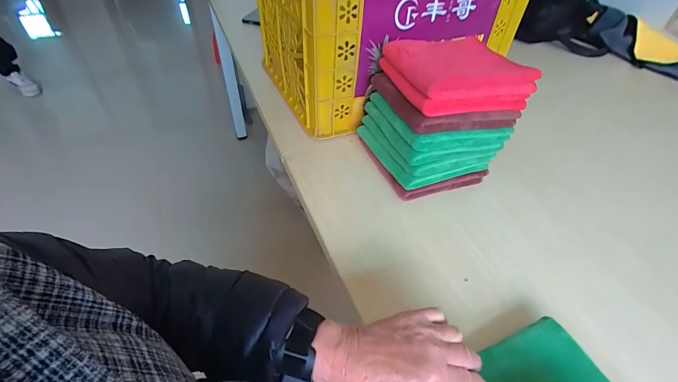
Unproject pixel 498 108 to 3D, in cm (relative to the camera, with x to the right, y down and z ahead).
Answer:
(23.0, -12.0, 49.9)

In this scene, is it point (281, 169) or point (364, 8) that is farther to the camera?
point (281, 169)

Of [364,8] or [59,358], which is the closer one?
[59,358]

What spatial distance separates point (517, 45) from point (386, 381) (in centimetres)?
123.8

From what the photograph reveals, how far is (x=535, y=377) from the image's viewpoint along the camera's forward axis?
0.354 meters

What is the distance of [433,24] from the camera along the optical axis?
0.651 meters

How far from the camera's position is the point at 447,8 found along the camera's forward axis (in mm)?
634

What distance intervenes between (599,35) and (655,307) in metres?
1.120

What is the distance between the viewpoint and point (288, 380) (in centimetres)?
32.0

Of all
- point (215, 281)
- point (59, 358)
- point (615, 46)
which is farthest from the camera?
point (615, 46)

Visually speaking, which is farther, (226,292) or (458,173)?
(458,173)

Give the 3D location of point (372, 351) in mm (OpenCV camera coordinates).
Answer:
(29, 141, 302)

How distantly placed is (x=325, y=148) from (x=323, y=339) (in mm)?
443

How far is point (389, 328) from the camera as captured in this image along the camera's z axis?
1.046ft

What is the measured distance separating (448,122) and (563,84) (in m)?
0.775

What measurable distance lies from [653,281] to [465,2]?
56.0cm

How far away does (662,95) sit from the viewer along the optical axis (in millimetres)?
818

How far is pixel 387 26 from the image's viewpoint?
61.1 cm

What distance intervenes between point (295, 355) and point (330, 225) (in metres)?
0.350

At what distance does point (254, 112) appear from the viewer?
8.404 feet

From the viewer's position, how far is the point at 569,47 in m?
1.228

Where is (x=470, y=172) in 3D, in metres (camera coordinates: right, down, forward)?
(0.227, -0.032, 0.593)

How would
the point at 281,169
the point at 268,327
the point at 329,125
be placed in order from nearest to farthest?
1. the point at 268,327
2. the point at 329,125
3. the point at 281,169
